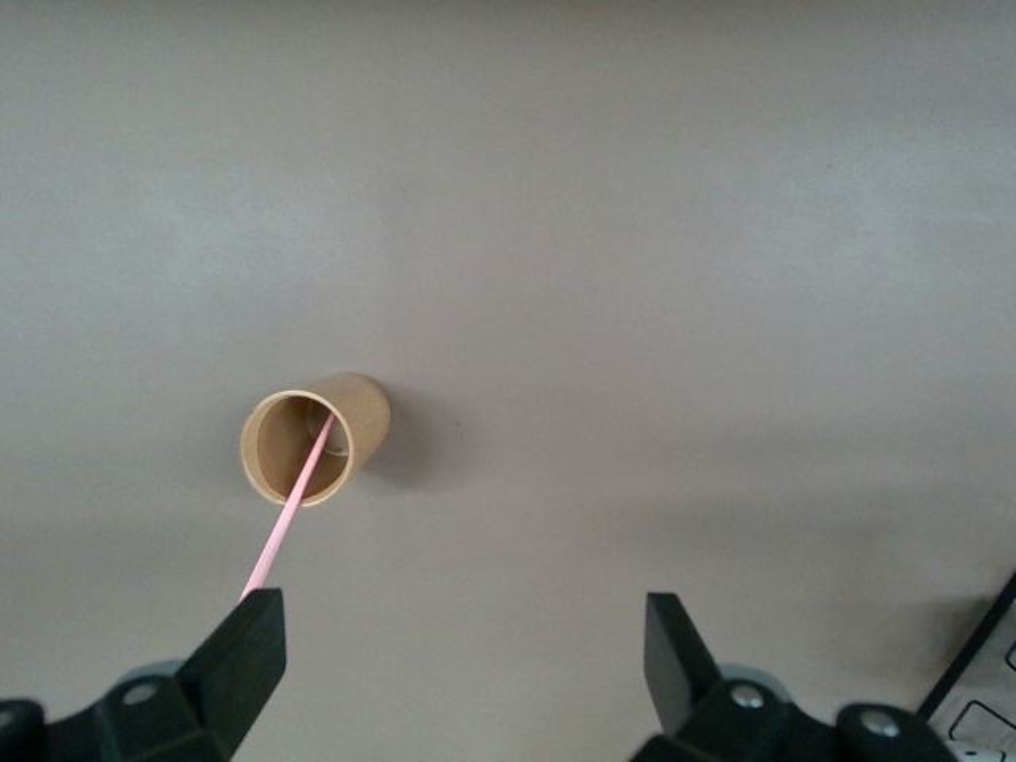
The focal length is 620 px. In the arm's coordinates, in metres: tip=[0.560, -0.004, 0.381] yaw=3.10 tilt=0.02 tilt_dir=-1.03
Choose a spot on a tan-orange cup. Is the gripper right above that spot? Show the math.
Tan-orange cup: pixel (283, 424)
Where the gripper would land: (501, 410)
Offset right in the image: about -0.164 m
Offset up in the image: about 0.001 m
Image right, in the arm's axes = (cos(yaw), sin(yaw)) = (cos(3.10), sin(3.10)) = (-0.999, 0.042)
Image up, in the arm's axes = (-sin(yaw), cos(yaw)) = (-0.042, -0.999)
Move = offset right * image right + offset up * image up = -0.164 * (-0.999, 0.042) + 0.001 * (-0.042, -0.999) = (0.164, -0.008) m
Goal = tip + move = (0.560, -0.004) + (0.164, -0.008) = (0.724, -0.012) m
Length of the move = sqrt(0.164^2 + (-0.008)^2) = 0.164 m
Lined up (within 0.02 m)? 0.164 >= 0.02, so no
